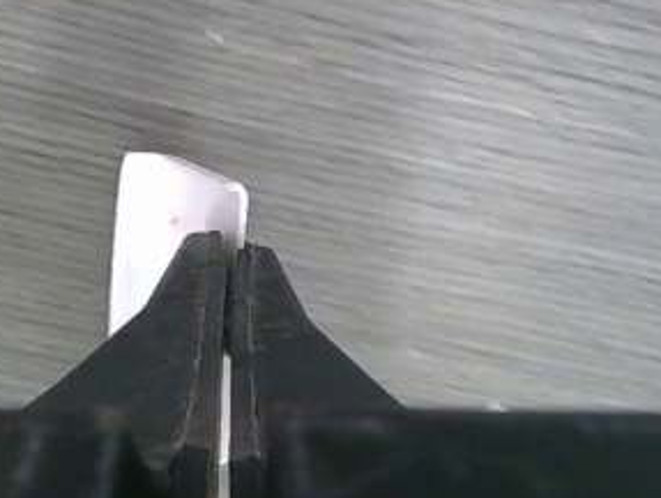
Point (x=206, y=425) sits 80 millimeters from the camera.
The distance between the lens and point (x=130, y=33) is 161 millimeters.
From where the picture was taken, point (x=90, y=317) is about 174 millimeters away.
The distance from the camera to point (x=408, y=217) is 178 millimeters.
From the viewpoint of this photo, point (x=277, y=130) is 170 millimeters away.
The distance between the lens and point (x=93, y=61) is 161 millimeters.
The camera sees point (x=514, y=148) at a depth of 178 millimeters.
